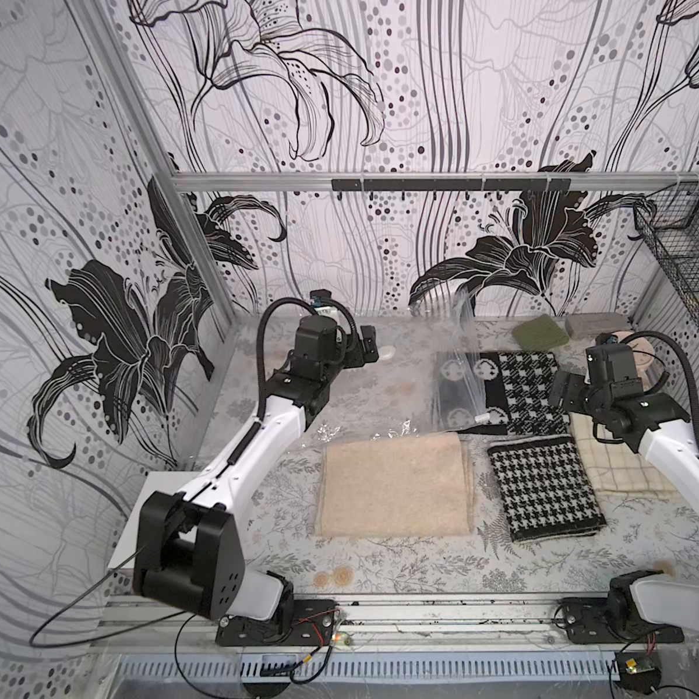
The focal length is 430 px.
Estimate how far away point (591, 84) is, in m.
0.81
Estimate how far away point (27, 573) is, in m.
0.62
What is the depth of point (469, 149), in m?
0.91
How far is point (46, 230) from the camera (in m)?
0.64
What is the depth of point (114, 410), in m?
0.79
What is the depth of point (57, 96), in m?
0.65
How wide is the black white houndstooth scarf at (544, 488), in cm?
19.2
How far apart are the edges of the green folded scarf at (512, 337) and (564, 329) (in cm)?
14.5
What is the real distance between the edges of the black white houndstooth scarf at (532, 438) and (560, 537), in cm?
20.6
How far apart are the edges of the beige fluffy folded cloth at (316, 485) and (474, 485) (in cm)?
33.0
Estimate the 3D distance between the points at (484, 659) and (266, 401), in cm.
57.2
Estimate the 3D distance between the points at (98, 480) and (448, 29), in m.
1.00
